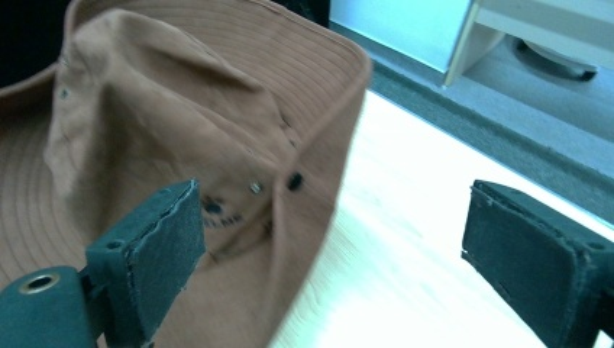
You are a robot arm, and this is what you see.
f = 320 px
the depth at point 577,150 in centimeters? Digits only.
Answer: 129.2
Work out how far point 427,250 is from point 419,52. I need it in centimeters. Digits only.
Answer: 140.4
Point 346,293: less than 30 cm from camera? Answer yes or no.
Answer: No.
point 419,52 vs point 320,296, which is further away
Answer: point 419,52
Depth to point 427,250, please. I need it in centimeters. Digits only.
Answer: 41.0
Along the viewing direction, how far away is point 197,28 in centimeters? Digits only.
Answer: 32.9
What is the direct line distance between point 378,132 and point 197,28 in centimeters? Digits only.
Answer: 33.3
